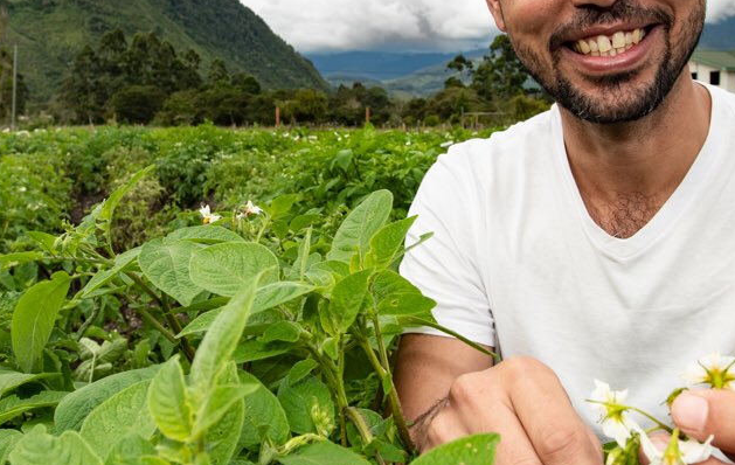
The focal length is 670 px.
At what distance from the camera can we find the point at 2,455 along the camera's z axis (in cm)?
69

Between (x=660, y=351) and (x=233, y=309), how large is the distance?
1344 mm

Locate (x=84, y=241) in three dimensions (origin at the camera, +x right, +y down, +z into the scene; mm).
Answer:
(-427, 11, 1024)

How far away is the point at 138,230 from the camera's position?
23.1 feet

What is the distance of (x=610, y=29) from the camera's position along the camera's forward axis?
5.21 ft

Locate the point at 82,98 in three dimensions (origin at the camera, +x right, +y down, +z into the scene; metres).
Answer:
(-24.74, -11.74, 57.77)

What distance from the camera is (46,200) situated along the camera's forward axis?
7.10 meters

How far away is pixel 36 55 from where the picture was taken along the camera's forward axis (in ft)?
248

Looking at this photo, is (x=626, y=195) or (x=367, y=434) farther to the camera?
(x=626, y=195)

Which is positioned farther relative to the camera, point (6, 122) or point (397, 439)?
point (6, 122)

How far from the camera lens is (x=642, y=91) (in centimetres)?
158

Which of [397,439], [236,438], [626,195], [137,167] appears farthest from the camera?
[137,167]

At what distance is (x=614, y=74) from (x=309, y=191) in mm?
3740

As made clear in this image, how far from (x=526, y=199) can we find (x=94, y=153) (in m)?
13.9

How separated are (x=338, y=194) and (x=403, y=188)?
0.51 meters

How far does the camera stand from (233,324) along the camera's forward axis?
20.4 inches

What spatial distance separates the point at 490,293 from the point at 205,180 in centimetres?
889

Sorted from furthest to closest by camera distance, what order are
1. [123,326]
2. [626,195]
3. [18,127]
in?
[18,127] → [123,326] → [626,195]

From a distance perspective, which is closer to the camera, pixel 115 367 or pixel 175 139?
pixel 115 367

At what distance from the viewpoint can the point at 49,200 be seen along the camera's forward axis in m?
7.06

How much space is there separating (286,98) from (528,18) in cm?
4982

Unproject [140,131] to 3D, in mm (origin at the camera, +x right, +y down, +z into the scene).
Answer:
(-6275, -2843, 18498)

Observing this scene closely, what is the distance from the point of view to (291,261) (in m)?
1.30
